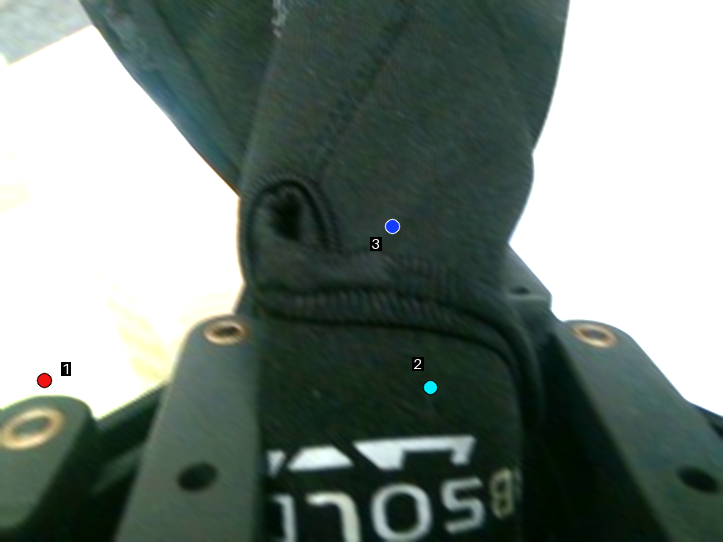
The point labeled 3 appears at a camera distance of 7.3 centimeters.
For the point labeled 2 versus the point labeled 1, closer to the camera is the point labeled 2.
